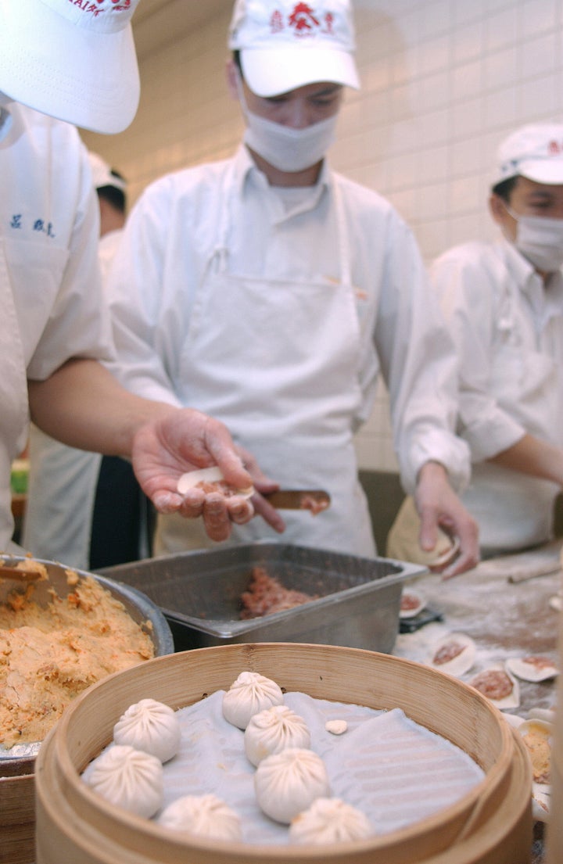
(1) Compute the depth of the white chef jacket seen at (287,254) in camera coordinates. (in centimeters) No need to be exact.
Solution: It's 145cm away.
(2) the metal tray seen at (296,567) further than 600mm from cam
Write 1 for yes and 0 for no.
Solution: 1
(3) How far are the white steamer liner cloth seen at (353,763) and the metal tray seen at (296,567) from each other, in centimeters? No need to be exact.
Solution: Looks like 51cm.
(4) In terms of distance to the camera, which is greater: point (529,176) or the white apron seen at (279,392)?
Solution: Farther: point (529,176)
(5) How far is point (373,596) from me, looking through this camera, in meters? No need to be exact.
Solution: Its depth is about 1.06m.
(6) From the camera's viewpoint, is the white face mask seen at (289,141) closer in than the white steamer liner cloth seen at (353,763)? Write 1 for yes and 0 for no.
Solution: 0
